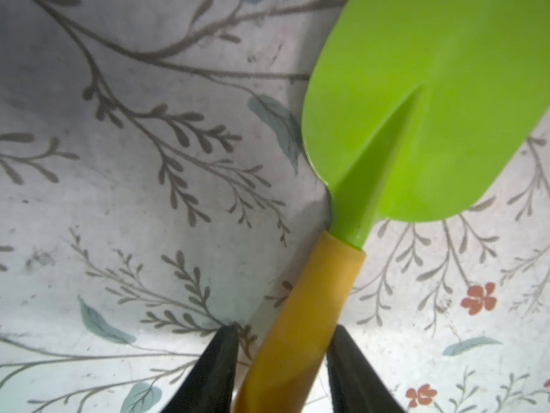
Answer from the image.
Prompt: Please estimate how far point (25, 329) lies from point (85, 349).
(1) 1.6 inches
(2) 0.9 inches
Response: 2

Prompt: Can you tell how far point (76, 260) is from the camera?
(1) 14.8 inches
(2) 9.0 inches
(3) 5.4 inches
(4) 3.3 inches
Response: 4

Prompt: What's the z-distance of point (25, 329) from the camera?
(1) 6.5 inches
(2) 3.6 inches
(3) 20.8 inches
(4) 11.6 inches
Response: 2

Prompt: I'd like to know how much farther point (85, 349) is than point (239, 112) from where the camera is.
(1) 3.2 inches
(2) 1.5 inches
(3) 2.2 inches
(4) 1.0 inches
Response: 4

